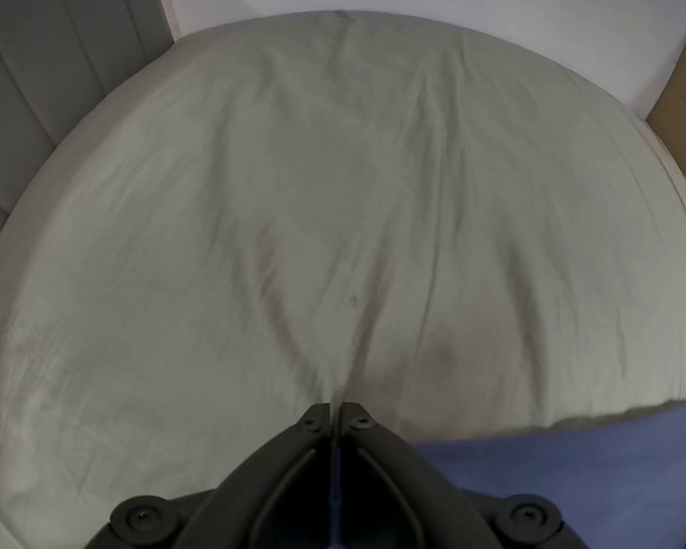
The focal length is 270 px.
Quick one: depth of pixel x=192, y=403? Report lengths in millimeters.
100

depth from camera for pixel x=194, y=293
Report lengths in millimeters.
125

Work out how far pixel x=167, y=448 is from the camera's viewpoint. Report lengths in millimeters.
90

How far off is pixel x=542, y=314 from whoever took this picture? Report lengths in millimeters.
122

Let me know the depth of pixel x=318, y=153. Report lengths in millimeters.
172

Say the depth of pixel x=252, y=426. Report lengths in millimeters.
98

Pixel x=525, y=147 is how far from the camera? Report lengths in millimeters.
191

